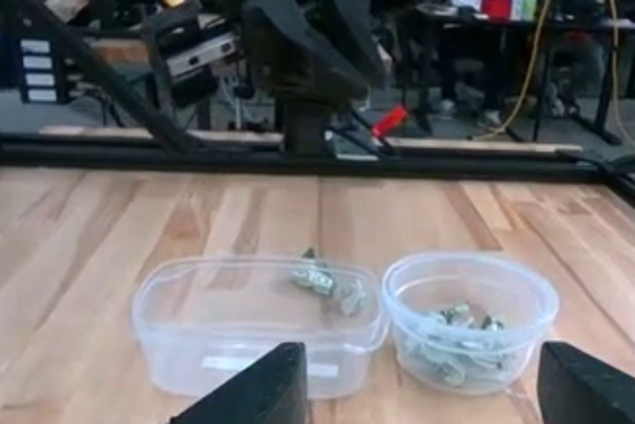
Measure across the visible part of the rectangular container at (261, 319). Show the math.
Physical size ≈ 14.0 cm
Edge pixels: (133, 326), (387, 326)
Size in the image = 387 − 133 = 254 px
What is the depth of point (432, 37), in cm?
357.8
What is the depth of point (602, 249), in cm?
58.1
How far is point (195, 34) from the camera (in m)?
0.360
